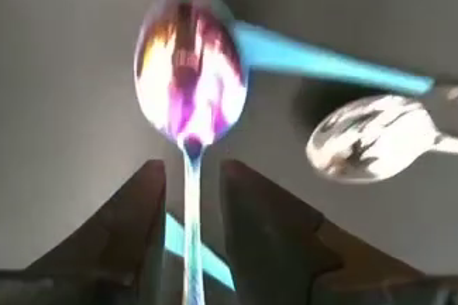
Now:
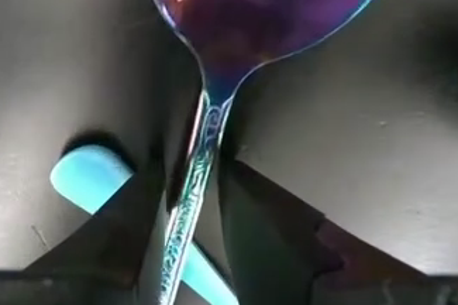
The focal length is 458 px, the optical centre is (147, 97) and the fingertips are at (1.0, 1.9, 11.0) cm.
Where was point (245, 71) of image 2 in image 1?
[202, 145]
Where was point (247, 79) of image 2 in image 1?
[204, 149]
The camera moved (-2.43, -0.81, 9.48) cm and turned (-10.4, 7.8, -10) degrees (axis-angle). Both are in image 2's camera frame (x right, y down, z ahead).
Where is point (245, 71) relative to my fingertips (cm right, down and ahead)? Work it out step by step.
Match in image 1: (202, 145)
Lens distortion: small
With the camera's turn undone = (202, 145) rotated by (10.4, -7.8, 10) degrees = (138, 65)
Shift in x = 138 − 245 = -107 px
Pixels from centre = 138 − 147 = -9 px
Depth = (focal length × move right − pixels from centre × move ahead) / shift = (458 × (-2.43) − (-9) × 9.48) / (-107) = (-1112.94 − (-85.32)) / (-107) = -1027.62 / (-107) = 9.6 cm
Right of the camera = (x − centre x) × depth / focal length = (245 − 147) × 9.6 / 458 = 2.1 cm
Down from the camera = (y − centre y) × depth / focal length = (71 − 97) × 9.6 / 458 = -0.5 cm
From the fingertips = (right, down, depth) − fingertips = (2.1, -0.5, 9.6) − (1.0, 1.9, 11.0) = (1.1, -2.4, -1.4) cm
Would closing now pinch that exact spot? no
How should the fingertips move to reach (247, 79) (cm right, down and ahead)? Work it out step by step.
Match in image 1: (204, 149)
Lens distortion: small
With the camera's turn undone = (204, 149) rotated by (10.4, -7.8, 10) degrees = (139, 69)
Shift in x = 139 − 247 = -108 px
Pixels from centre = 139 − 147 = -8 px
Depth = (focal length × move right − pixels from centre × move ahead) / shift = (458 × (-2.43) − (-8) × 9.48) / (-108) = (-1112.94 − (-75.84)) / (-108) = -1037.1 / (-108) = 9.6 cm
Right of the camera = (x − centre x) × depth / focal length = (247 − 147) × 9.6 / 458 = 2.1 cm
Down from the camera = (y − centre y) × depth / focal length = (79 − 97) × 9.6 / 458 = -0.4 cm
From the fingertips = (right, down, depth) − fingertips = (2.1, -0.4, 9.6) − (1.0, 1.9, 11.0) = (1.1, -2.3, -1.4) cm
Would closing now pinch that exact spot? no
